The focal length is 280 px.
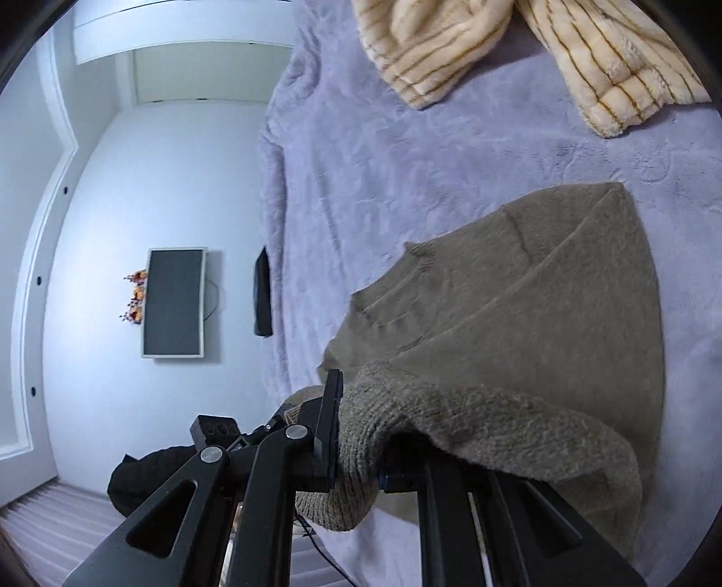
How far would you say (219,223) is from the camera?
1670 millimetres

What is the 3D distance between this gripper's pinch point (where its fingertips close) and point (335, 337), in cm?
27.3

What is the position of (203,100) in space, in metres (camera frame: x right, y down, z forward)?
(-1.372, -1.861, 1.685)

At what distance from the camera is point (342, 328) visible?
376 millimetres

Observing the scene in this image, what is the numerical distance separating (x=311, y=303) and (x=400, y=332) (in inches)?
11.39

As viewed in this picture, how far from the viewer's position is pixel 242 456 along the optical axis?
0.240 feet

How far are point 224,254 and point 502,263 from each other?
181.0 centimetres

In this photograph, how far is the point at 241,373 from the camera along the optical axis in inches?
62.46

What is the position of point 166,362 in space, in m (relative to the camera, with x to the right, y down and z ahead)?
(-1.165, 0.327, 1.397)

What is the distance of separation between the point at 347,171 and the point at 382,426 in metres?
0.369

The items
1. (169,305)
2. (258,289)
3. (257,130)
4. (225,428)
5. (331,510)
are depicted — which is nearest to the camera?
(331,510)

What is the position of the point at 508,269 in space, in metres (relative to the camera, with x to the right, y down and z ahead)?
(0.092, -0.024, 0.150)

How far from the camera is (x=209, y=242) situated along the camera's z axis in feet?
5.333

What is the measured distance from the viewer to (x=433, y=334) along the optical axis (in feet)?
0.714

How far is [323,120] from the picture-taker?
43.1 cm

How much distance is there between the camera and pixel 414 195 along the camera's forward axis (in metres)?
0.234

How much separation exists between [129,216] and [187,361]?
1113 mm

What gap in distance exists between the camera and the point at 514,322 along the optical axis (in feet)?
0.487

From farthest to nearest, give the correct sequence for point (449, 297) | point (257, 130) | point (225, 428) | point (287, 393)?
point (257, 130), point (287, 393), point (225, 428), point (449, 297)

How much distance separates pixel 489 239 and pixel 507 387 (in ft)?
0.311

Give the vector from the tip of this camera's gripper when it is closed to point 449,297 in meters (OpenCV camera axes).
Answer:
(0.068, -0.045, 0.071)

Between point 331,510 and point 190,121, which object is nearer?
point 331,510

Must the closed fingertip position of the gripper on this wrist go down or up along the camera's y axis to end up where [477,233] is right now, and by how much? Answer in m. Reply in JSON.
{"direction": "up", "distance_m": 0.087}

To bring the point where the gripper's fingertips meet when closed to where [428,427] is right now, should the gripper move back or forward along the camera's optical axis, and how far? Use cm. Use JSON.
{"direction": "back", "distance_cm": 5.9}

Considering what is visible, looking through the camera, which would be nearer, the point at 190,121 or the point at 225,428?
the point at 225,428

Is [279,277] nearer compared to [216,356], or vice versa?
[279,277]

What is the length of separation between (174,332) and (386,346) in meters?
1.593
